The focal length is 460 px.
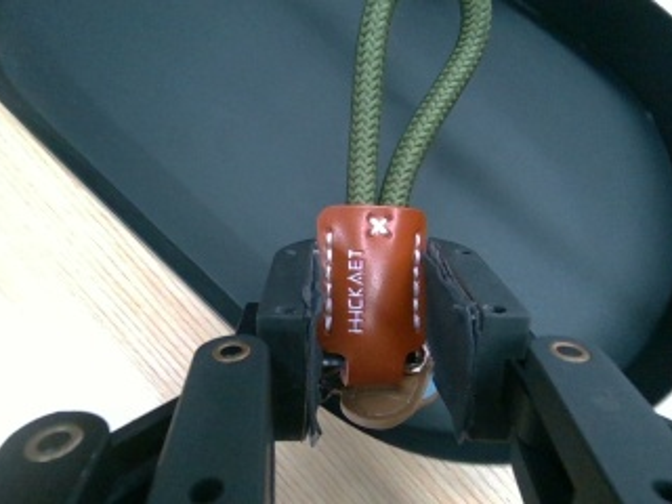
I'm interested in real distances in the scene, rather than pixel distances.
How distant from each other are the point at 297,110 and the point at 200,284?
7.1 centimetres

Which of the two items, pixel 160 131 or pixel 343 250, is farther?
pixel 160 131

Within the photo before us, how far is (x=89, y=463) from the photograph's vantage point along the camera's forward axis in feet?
0.17

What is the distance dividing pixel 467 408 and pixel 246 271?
0.10 metres

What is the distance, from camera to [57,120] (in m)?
0.17

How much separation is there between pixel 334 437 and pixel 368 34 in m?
0.12

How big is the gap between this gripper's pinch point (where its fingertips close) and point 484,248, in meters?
0.06

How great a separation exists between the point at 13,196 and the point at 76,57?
59 mm

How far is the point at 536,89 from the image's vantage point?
6.33 inches

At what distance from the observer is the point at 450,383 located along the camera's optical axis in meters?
0.09

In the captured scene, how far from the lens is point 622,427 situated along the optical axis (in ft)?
0.18

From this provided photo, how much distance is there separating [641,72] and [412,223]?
0.11 metres

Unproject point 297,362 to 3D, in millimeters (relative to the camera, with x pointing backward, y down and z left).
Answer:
(-76, 18, 6)

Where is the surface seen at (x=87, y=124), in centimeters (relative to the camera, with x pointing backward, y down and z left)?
(-17.0, -4.8, 9.4)

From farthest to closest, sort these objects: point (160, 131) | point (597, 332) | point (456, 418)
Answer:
point (160, 131)
point (597, 332)
point (456, 418)

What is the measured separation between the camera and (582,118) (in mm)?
158

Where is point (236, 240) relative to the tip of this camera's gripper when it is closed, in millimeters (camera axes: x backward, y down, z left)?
(-46, -10, 43)

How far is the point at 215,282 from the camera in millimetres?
157

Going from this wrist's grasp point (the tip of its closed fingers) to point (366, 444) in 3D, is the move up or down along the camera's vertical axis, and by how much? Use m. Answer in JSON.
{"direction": "down", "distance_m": 0.055}

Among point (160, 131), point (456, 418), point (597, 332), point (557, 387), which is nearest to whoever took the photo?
point (557, 387)

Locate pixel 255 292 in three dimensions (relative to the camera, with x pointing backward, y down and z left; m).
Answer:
(-0.155, 0.014, 0.027)

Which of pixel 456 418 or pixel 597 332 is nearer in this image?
pixel 456 418

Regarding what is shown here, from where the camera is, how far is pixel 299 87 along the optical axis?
167mm

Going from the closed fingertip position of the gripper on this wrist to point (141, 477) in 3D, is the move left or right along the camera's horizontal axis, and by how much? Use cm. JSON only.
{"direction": "left", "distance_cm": 3.5}

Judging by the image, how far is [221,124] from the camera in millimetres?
167

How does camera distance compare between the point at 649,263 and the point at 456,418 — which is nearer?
the point at 456,418
